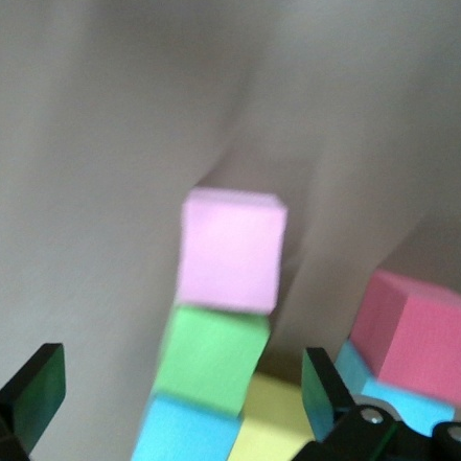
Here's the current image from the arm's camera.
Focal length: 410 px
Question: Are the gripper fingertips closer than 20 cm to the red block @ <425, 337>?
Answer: Yes.

